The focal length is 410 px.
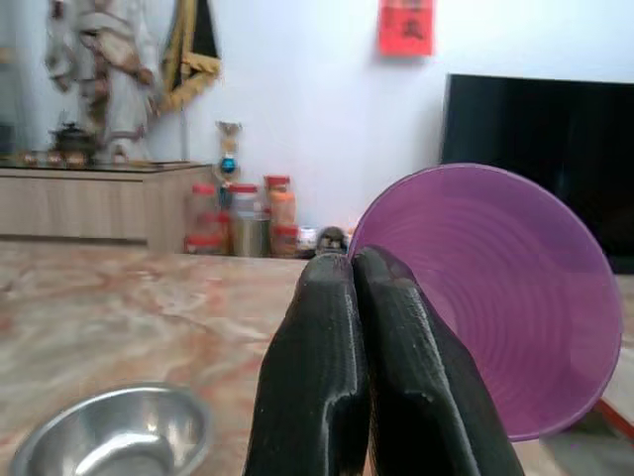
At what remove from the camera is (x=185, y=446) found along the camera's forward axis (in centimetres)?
29.6

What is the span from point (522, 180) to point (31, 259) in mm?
990

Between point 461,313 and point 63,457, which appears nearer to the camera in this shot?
point 461,313

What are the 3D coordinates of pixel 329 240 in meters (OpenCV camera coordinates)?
(0.032, 0.005, 1.516)

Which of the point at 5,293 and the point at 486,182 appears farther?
the point at 5,293

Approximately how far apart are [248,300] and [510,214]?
570 mm

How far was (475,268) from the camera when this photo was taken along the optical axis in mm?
148

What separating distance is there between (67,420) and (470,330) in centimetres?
31.9

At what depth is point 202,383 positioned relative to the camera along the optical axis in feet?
1.42

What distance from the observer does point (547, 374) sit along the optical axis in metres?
0.12

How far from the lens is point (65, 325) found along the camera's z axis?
543mm

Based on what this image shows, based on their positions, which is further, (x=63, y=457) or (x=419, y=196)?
(x=63, y=457)

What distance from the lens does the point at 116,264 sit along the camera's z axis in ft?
2.76

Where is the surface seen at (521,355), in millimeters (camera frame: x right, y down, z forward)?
(66, 38, 131)

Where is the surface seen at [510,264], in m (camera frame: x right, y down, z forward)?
(0.067, 0.009, 0.140)

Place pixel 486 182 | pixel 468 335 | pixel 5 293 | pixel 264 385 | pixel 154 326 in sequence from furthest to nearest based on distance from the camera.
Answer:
pixel 5 293
pixel 154 326
pixel 468 335
pixel 486 182
pixel 264 385

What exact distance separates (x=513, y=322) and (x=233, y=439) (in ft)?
0.95

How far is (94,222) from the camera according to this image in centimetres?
103.6

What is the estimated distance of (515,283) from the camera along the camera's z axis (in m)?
0.14

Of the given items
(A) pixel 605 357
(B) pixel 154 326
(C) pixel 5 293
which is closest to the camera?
(A) pixel 605 357

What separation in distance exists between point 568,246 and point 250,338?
0.46 m

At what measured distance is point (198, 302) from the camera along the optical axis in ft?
2.12

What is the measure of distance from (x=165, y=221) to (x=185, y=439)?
92.5cm
